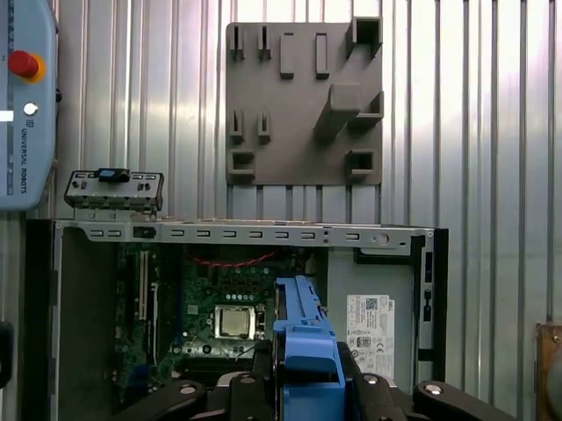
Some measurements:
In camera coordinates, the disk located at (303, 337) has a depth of thirteen centimetres.
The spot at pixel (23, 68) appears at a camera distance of forty centimetres.
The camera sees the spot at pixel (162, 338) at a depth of thirty-eight centimetres.
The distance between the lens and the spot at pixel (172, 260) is forty-one centimetres.
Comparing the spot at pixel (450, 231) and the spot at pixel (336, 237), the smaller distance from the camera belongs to the spot at pixel (336, 237).
